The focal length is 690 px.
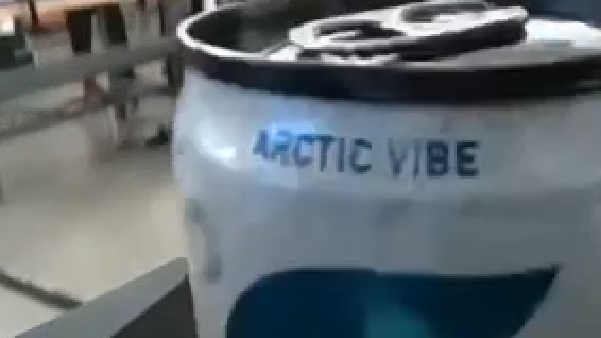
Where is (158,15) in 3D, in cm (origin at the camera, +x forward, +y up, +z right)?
(390.9, 83.9, -76.3)

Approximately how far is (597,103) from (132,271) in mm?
2480

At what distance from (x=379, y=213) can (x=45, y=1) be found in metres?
3.276

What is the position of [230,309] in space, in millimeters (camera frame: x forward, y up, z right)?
(77, -15, -7)

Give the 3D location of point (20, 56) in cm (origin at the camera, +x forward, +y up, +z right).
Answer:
(344.2, 53.2, -130.5)

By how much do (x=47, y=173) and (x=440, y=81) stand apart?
3.547 meters

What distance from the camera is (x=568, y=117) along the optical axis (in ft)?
0.201

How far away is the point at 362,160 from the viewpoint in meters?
0.065

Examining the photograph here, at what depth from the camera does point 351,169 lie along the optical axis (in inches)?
2.58

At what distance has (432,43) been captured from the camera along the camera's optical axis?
8.0 cm

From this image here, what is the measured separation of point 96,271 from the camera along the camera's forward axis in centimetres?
246.8

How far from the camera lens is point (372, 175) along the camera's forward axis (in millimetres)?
65

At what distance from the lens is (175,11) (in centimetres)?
385.7

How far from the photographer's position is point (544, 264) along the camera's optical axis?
6.3 cm

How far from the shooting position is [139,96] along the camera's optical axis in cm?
378.3

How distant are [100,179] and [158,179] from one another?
0.880 ft

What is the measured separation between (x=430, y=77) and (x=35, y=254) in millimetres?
2762
